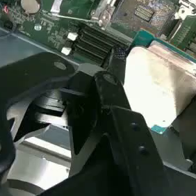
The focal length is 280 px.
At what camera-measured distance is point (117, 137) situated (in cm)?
7.9

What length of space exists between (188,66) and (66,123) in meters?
0.069

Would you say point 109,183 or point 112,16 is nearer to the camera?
point 109,183

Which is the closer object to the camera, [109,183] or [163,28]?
[109,183]

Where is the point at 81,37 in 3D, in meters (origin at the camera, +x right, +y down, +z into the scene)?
(-0.019, -0.070, 0.325)

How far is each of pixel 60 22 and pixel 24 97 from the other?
0.252 metres

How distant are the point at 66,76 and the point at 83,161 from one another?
1.21 inches

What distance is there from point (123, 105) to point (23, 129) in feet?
0.125

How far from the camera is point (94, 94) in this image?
105 mm

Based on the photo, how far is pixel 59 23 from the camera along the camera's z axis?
32.4 centimetres

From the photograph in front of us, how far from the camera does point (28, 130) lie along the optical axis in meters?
0.107

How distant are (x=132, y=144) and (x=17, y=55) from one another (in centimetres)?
25.7

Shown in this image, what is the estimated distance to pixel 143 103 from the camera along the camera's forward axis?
0.142 meters

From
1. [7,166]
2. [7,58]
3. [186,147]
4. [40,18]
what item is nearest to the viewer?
[7,166]

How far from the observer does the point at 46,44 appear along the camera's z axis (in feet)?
1.120

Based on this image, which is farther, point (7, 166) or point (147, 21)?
point (147, 21)

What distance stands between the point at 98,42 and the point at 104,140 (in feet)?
0.830

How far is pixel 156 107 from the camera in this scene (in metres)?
0.143

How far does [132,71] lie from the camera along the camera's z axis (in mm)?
137

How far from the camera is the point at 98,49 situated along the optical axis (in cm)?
33.2

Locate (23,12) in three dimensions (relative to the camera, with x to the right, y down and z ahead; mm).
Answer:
(-82, -95, 322)

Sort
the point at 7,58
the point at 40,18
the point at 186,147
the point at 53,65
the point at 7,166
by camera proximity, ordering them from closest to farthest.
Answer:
the point at 7,166 < the point at 53,65 < the point at 186,147 < the point at 7,58 < the point at 40,18

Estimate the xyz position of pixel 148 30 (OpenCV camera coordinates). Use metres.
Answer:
(0.057, -0.076, 0.305)
